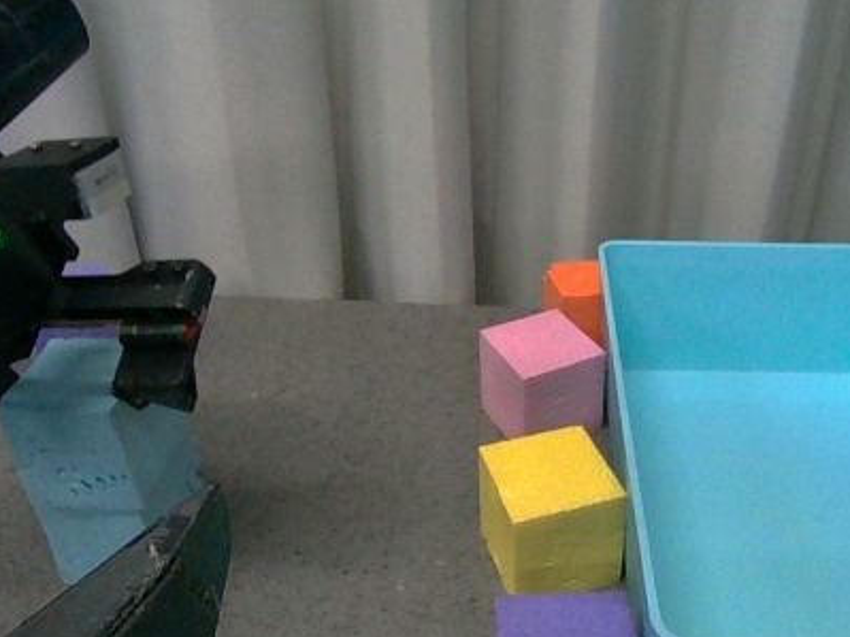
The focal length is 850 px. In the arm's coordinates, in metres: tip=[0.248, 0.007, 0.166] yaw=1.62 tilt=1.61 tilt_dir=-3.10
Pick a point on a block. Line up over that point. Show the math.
Block: pixel (554, 501)
Spot straight below the gripper: below the image
Offset right in the image ≈ 0.017 m
Offset up in the image ≈ 0.243 m
Image right, in the arm's axes = (cos(yaw), sin(yaw)) = (cos(1.62), sin(1.62)) = (-0.049, 0.999)
Image up, in the arm's axes = (-sin(yaw), cos(yaw)) = (-0.999, -0.049)
Move = offset right × image right + offset up × image up = 0.017 × (-0.049, 0.999) + 0.243 × (-0.999, -0.049) = (-0.244, 0.005) m
Goal = tip + move = (0.248, 0.007) + (-0.244, 0.005) = (0.004, 0.012) m
Length of the move = √((-0.244)² + 0.005²) = 0.244 m
Lined up before moving (within 0.02 m)? 0.244 ≥ 0.02, so no
